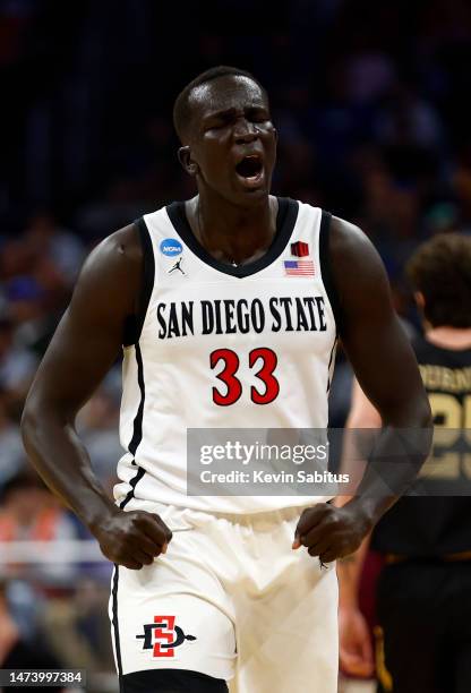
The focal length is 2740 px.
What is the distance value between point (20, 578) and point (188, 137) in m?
5.35

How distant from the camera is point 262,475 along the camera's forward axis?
7.51m

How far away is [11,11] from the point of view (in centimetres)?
2408

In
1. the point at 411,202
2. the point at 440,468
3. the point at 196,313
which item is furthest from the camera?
the point at 411,202

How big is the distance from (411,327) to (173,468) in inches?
255

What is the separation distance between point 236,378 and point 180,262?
425 mm

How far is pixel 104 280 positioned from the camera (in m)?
7.54

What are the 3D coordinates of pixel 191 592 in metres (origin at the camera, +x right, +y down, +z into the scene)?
(-0.11, 0.64, 7.11)

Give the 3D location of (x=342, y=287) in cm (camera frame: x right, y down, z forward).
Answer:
(30, -17, 770)

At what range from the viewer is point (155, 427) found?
7523 mm

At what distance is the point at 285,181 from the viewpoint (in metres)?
21.1

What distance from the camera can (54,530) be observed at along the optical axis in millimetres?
15125

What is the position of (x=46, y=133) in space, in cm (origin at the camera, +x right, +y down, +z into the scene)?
(-162, -183, 2355)

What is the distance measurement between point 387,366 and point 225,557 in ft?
2.79

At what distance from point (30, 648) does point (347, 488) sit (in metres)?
3.63

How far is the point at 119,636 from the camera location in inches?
281

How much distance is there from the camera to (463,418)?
9.44 metres

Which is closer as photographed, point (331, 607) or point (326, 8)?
point (331, 607)

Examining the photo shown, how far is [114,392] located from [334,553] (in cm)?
1104

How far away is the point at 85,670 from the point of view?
11391 mm

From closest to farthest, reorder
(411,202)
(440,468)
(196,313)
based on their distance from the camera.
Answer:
(196,313) < (440,468) < (411,202)

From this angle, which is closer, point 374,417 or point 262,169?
point 262,169

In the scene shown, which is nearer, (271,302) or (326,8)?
(271,302)
